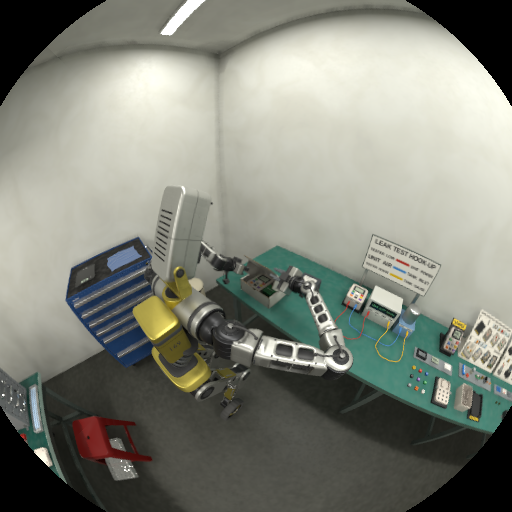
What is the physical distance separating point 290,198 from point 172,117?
1.192 meters

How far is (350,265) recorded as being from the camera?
1069mm

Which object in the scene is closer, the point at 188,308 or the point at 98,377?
the point at 188,308

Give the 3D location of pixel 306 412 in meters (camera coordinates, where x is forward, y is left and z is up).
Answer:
(0.952, -0.384, -1.191)

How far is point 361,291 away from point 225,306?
4.806 ft

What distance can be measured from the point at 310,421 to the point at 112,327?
5.161 ft

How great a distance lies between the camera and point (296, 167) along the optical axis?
3.502 ft

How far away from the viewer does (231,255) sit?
2.071 m

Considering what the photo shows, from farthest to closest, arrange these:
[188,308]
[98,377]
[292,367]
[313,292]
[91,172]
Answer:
1. [98,377]
2. [91,172]
3. [313,292]
4. [188,308]
5. [292,367]

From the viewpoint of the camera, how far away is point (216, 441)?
2.465ft

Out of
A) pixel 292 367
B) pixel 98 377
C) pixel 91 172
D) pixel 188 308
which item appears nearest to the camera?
pixel 292 367

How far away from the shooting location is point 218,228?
1906mm

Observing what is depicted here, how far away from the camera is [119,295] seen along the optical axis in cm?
87.8

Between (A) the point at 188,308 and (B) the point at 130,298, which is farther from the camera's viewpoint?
(B) the point at 130,298

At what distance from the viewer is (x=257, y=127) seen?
111.7 centimetres

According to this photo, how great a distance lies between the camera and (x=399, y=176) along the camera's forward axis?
0.644 m

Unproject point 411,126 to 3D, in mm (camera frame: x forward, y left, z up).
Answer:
(467, -766, 638)

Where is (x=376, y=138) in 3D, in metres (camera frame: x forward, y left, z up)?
(0.639, -0.629, 0.613)

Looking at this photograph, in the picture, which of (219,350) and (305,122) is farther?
(305,122)

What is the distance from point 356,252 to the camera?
1.006 meters

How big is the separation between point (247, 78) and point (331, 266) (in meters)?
1.635

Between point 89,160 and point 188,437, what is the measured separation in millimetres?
2109

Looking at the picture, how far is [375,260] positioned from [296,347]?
722 millimetres
